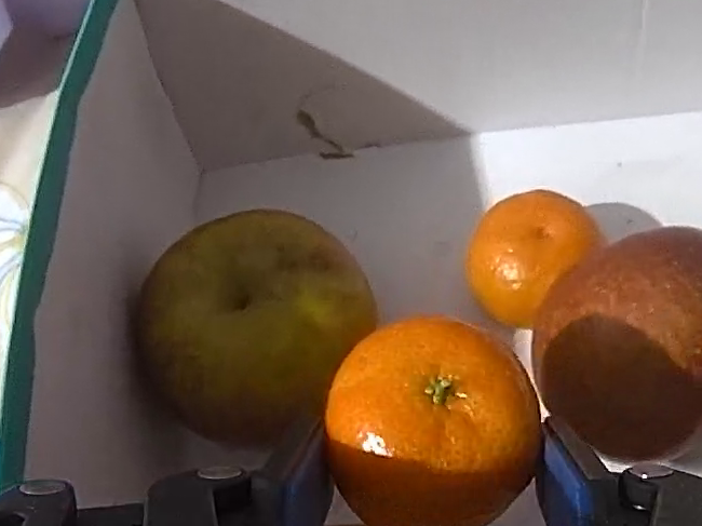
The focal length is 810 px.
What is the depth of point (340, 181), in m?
0.30
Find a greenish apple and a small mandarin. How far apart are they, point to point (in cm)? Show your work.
Greenish apple: at (254, 321), depth ≈ 20.5 cm
Small mandarin: at (528, 257), depth ≈ 23.8 cm
Difference across the image ≈ 7.6 cm
Depth difference = 23.8 - 20.5 = 3.3 cm
Straight-line distance = √(difference across the image² + depth difference²) = √(7.6² + 3.3²) = 8.3 cm
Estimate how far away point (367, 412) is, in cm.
12.8
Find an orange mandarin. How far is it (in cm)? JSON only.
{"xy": [431, 423], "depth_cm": 12.6}
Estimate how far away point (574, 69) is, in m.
0.29
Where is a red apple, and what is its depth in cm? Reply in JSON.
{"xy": [642, 353], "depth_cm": 19.4}
